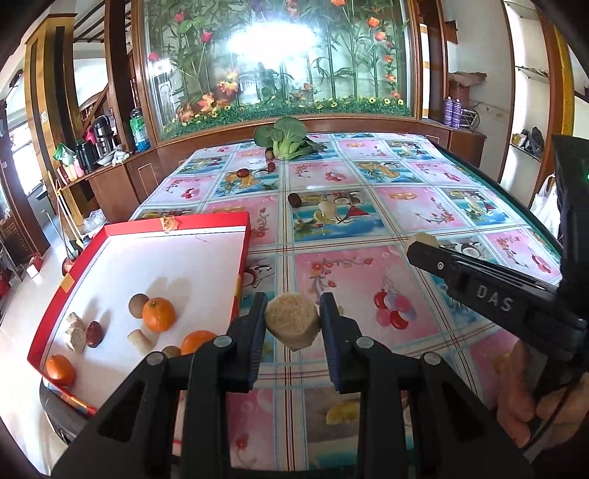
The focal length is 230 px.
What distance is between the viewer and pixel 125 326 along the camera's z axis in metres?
0.17

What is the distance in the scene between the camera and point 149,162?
1217mm

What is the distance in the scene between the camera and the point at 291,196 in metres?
0.34

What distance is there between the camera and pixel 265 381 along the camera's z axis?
5.76 inches

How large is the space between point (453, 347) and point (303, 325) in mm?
148

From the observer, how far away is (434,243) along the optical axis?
6.32 inches

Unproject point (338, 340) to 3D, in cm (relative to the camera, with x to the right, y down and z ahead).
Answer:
(1.8, 3.7, 8.0)

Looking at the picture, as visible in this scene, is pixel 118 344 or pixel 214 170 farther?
pixel 214 170

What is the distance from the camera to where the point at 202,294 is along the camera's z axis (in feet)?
0.70

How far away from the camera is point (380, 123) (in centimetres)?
122.9

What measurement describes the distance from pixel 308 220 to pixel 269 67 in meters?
1.29

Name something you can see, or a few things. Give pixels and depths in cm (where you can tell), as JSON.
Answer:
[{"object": "red date", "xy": [94, 334]}, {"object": "bok choy", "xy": [285, 138], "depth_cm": 48.5}, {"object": "brown round fruit", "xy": [138, 304], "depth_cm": 17.5}, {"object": "red box", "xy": [180, 225], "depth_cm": 29.0}]

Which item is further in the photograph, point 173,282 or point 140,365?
point 173,282

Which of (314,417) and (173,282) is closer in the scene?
(314,417)

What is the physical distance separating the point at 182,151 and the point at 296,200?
4.153 feet

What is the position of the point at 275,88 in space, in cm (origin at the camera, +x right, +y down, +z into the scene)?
(-10.0, -95.2, 116.2)

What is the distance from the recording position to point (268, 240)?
0.28 m

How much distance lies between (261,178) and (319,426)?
42.2cm
